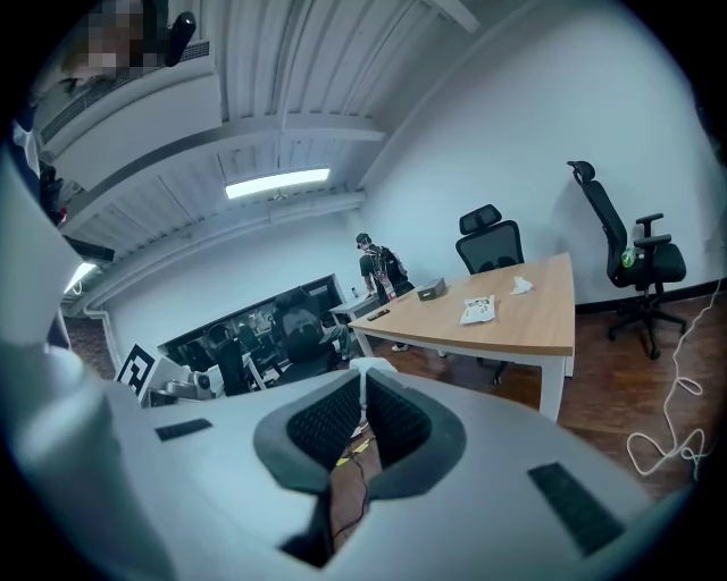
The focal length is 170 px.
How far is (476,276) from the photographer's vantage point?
3.316ft

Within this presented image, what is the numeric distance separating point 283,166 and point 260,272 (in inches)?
70.43

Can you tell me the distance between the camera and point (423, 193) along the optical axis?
1960mm

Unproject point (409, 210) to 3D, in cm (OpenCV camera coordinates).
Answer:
(66.4, -109.6, 226.6)

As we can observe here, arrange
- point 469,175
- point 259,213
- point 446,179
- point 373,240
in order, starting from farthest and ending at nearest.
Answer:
point 373,240 → point 259,213 → point 446,179 → point 469,175

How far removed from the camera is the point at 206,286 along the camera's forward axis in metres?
2.349

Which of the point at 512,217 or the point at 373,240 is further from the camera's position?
the point at 373,240

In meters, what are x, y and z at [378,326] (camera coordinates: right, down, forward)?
(0.087, 0.209, 0.910)

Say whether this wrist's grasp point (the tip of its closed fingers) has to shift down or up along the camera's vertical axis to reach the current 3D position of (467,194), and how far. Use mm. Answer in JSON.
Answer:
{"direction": "up", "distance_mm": 1034}

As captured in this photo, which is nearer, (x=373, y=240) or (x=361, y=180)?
(x=361, y=180)

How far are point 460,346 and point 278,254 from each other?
3149mm

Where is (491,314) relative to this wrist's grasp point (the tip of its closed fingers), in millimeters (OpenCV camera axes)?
(395, 29, 338)

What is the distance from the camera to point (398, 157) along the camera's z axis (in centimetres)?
200.6

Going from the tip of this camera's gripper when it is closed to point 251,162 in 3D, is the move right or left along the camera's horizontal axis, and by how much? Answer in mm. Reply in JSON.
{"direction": "left", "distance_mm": 1446}

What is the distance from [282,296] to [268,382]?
1.529 meters

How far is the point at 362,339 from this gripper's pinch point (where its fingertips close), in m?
1.172

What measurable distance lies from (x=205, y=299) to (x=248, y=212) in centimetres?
166.6

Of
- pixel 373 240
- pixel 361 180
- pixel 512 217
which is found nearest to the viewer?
pixel 512 217

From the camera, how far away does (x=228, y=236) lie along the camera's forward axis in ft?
7.194

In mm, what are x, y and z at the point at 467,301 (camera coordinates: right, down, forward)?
(409, 53, 608)

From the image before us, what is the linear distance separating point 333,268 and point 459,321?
2.957 meters

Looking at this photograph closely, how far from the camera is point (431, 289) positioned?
96.5 centimetres

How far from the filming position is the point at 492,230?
3.757 ft

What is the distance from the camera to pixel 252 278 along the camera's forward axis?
2.697 meters

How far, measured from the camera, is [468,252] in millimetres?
1294

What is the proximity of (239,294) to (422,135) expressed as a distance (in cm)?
357.1

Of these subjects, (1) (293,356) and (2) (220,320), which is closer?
(1) (293,356)
